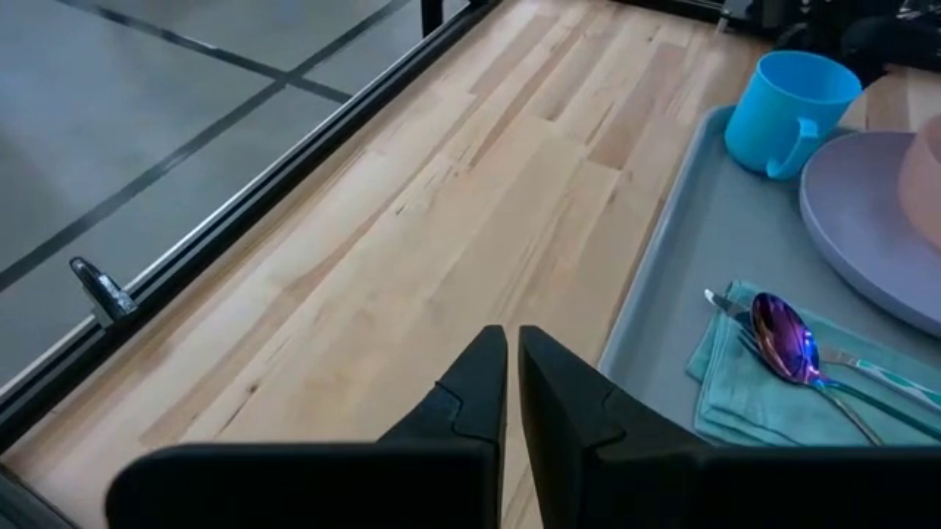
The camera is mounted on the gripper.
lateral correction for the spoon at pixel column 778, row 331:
right
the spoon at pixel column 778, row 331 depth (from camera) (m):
0.345
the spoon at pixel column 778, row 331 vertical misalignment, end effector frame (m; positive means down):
0.105
